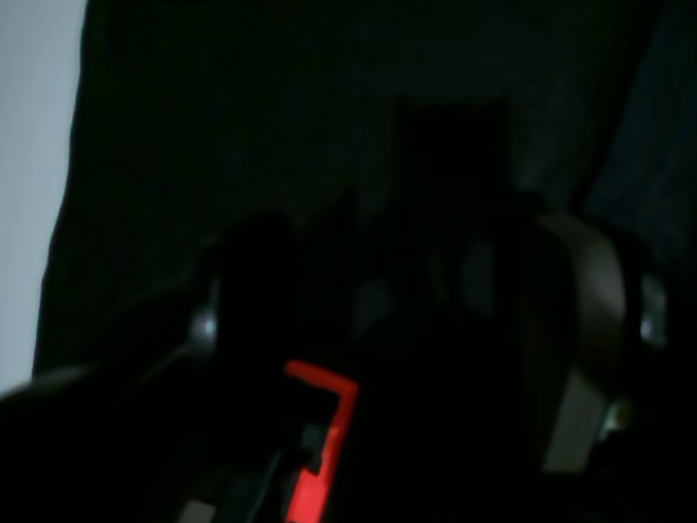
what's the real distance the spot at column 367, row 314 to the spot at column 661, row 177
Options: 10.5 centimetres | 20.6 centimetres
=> 10.5 centimetres
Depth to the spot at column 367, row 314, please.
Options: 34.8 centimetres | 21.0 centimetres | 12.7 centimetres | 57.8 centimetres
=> 21.0 centimetres
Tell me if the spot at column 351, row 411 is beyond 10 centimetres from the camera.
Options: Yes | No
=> Yes
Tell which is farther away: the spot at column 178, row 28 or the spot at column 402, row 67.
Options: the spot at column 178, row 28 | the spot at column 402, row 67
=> the spot at column 178, row 28
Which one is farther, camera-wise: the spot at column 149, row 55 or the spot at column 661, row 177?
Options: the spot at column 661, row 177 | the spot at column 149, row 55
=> the spot at column 149, row 55
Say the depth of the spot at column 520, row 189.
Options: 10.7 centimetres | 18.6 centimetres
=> 18.6 centimetres
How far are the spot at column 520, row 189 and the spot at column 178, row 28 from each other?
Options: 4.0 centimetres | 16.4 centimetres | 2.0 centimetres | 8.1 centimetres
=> 16.4 centimetres
